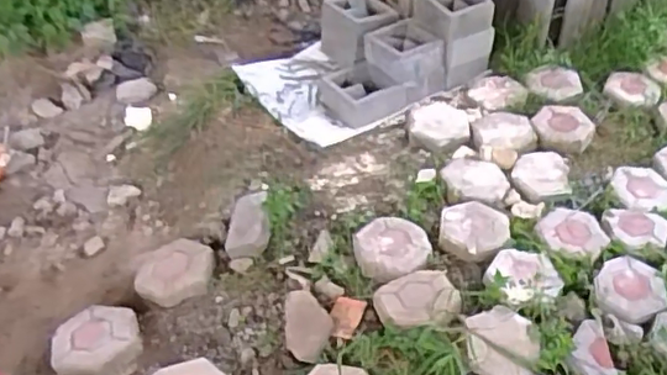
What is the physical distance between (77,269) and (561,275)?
136.1 centimetres

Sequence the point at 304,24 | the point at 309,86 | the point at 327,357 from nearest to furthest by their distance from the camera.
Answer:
the point at 327,357, the point at 309,86, the point at 304,24

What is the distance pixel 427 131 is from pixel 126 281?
100.6cm

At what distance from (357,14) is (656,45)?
1.124 meters

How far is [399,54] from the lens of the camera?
2375 millimetres

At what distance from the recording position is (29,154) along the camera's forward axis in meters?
2.391

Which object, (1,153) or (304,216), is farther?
(1,153)

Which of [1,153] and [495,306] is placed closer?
[495,306]

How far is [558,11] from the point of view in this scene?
252.6cm

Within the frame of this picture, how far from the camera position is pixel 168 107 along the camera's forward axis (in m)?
2.432

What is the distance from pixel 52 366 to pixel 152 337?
23.5 cm

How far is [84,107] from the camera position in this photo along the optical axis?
2.450m

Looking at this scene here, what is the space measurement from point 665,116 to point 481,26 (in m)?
0.718

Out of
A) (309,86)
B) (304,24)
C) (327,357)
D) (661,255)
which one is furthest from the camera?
(304,24)

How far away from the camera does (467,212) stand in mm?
2003

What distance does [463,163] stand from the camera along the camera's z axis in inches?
84.30

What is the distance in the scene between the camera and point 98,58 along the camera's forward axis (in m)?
2.554

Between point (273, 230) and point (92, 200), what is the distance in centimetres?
62.1

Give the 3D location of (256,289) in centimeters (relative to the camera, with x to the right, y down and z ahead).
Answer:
(-19.9, 27.7, 190.3)

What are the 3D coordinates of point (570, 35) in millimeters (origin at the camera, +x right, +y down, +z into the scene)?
(910, -584, 2636)

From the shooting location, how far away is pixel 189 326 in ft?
6.162

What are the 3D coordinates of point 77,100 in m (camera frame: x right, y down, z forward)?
(-0.825, -0.274, 2.521)

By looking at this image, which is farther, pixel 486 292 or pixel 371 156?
pixel 371 156
